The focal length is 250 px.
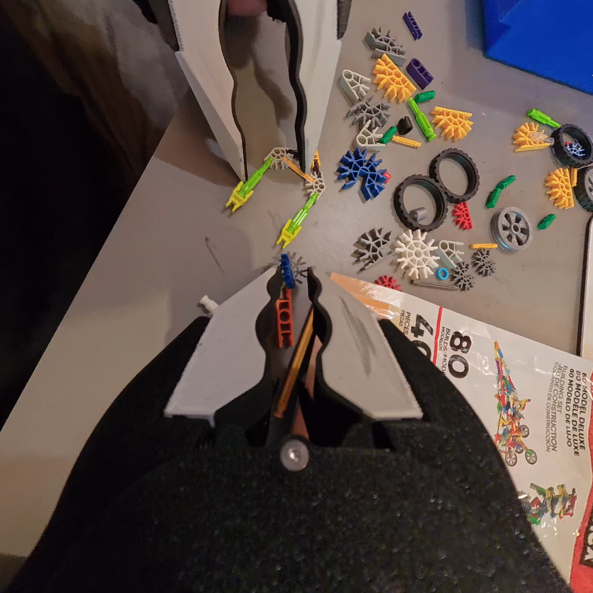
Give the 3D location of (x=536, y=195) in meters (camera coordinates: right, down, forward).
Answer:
(0.221, -0.093, 0.229)

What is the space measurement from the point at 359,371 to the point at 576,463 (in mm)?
254

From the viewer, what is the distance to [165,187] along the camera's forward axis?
15.3 cm

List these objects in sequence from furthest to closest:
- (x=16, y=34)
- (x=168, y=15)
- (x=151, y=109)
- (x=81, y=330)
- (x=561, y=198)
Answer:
(x=151, y=109) > (x=561, y=198) > (x=16, y=34) > (x=81, y=330) > (x=168, y=15)

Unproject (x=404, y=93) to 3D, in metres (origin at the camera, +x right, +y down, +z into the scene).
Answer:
(0.087, -0.163, 0.200)

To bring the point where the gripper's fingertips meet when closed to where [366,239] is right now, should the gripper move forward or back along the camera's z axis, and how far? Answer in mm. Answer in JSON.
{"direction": "forward", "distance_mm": 26}

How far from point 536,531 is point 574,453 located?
65 millimetres

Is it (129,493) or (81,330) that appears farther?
(81,330)

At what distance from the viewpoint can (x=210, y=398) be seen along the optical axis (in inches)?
2.61

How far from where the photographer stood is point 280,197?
17.0 cm

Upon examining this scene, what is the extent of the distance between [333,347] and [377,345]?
15 millimetres

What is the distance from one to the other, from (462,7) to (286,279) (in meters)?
0.317

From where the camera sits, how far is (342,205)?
0.181 m

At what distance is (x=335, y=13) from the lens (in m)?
0.117

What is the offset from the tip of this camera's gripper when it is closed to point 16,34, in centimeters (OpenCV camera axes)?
(-19.2, -16.4, 1.7)

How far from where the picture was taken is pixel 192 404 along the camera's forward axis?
65mm

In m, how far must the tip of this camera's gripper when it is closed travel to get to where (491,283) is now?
0.169

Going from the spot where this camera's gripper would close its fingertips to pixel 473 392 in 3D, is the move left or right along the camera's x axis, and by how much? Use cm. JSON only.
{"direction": "right", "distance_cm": 12.5}

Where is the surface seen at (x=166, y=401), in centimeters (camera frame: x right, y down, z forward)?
(-3.4, 2.8, 6.5)

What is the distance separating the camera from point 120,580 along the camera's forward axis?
0.121 ft

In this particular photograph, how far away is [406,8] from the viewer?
8.50 inches

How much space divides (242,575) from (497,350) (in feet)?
0.718

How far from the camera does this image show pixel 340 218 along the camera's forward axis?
179 millimetres

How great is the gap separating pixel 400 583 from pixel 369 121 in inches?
9.15

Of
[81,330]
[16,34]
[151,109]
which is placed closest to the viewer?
[81,330]

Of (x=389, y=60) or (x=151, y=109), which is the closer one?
(x=389, y=60)

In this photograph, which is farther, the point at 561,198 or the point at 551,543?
the point at 561,198
